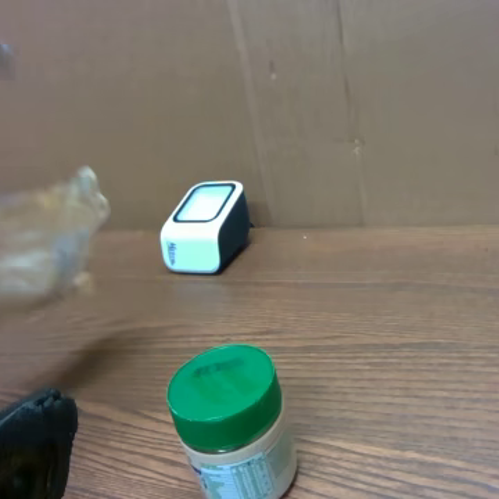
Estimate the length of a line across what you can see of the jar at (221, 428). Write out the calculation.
Physical size: about 6.0 cm
Endpoints: (181, 439), (284, 413)
Size in the image = sqrt((284 - 181)^2 + (439 - 413)^2) = 106 px
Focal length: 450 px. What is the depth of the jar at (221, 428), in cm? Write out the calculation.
Depth = focal length * physical size / size in the image = 450 * 6.0 / 106 = 25.5 cm
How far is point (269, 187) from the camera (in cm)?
67.8
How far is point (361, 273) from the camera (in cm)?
52.6
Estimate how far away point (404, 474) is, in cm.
28.4
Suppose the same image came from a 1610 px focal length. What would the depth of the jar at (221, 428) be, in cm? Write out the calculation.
Depth = focal length * physical size / size in the image = 1610 * 6.0 / 106 = 91.1 cm
